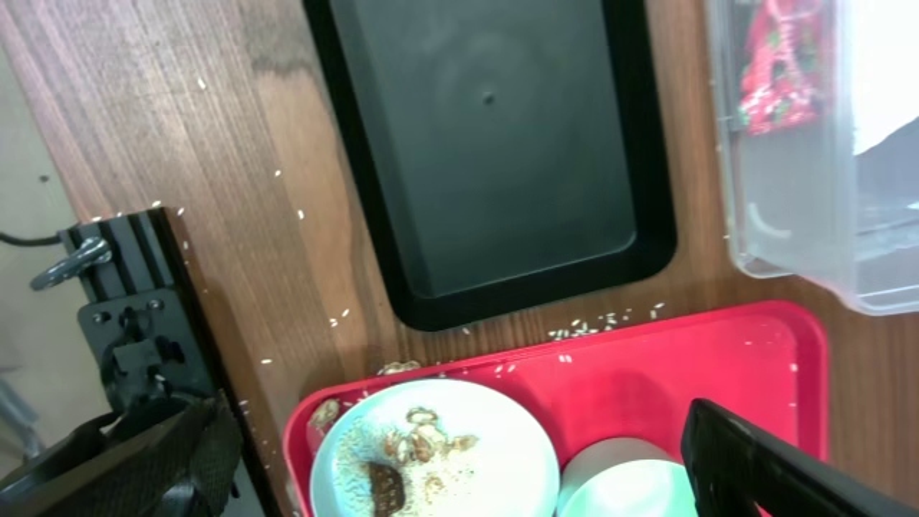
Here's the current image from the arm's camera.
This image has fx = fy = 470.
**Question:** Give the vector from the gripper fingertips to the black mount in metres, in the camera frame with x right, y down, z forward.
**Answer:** (-0.215, 0.004, 0.213)

